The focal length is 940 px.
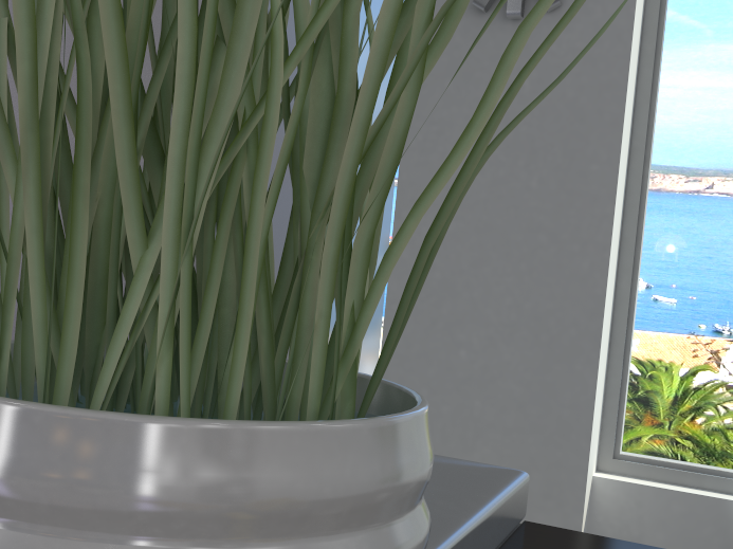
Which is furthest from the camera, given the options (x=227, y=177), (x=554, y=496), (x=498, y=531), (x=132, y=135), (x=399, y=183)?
(x=399, y=183)

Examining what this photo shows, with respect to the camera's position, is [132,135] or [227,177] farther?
[227,177]

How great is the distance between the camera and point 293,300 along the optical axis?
23cm

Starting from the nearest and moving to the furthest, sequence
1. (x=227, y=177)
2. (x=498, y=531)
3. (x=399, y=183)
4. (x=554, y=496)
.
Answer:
(x=227, y=177) < (x=498, y=531) < (x=554, y=496) < (x=399, y=183)

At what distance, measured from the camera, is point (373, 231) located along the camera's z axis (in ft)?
0.75

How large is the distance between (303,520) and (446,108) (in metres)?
3.20

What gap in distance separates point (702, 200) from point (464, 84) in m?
0.90

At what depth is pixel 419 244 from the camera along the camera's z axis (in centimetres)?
334

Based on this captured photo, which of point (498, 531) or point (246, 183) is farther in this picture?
point (498, 531)

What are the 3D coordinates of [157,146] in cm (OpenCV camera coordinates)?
(-6, -4, 28)

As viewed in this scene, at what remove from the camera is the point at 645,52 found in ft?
11.0

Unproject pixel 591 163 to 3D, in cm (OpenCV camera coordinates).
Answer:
(74, -36, 314)

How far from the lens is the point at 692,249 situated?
3.29 meters

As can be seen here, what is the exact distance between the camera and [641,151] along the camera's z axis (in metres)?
3.33

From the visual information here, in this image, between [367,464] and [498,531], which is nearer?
[367,464]

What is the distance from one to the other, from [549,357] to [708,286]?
61 cm

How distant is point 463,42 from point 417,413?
3204 mm

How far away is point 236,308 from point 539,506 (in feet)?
10.1

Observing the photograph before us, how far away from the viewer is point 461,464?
44.4 inches

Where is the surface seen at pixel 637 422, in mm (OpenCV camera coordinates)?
(940, 516, 3340)

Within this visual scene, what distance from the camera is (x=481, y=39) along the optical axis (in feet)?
10.8

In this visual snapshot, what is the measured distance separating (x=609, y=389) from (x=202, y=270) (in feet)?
10.7

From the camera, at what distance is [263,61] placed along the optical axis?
0.78 feet
